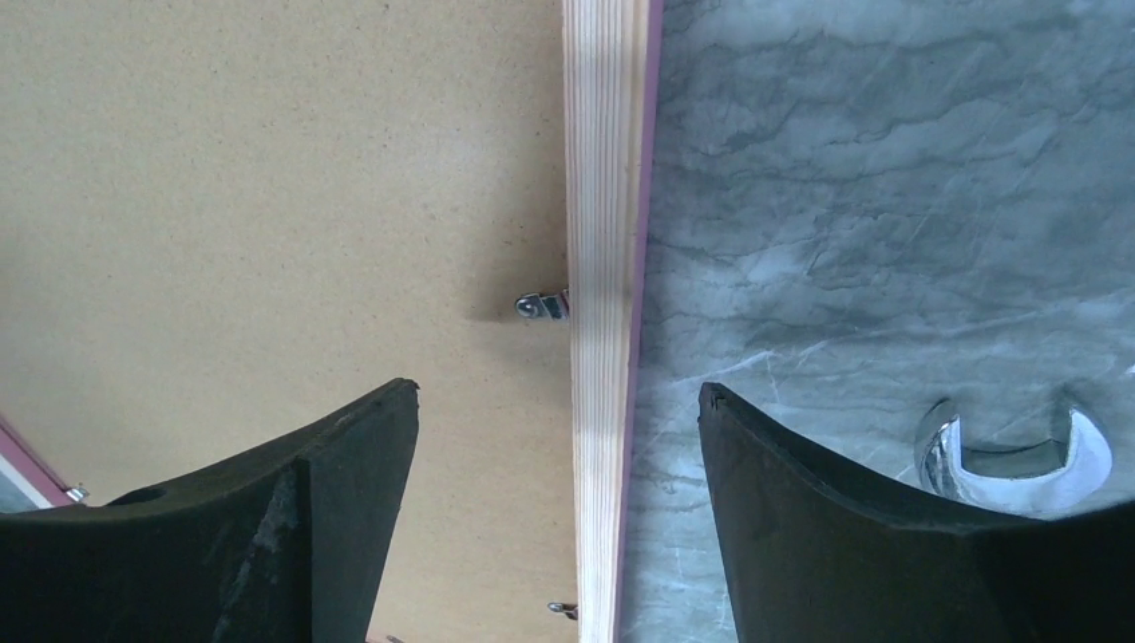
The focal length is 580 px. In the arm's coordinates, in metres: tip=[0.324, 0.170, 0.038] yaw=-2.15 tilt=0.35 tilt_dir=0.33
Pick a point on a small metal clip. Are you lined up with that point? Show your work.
Small metal clip: pixel (565, 608)
Going straight down, the gripper lands at: (577, 343)
Offset right in the image ~ -0.011 m
Offset up in the image ~ -0.184 m
Image right, in the arm's axes = (cos(yaw), sin(yaw)) = (cos(-2.15), sin(-2.15)) = (-0.547, -0.837)
Image up, in the arm's axes = (-sin(yaw), cos(yaw)) = (0.837, -0.547)
Move = offset right * image right + offset up * image up = -0.011 * (-0.547, -0.837) + (-0.184) * (0.837, -0.547) = (-0.148, 0.110) m
New position = tip + move = (0.324, 0.170) + (-0.148, 0.110) = (0.176, 0.280) m
Distance to move = sqrt((-0.148)**2 + 0.110**2) = 0.184 m
Lined up (within 0.02 m)? 0.184 >= 0.02, so no
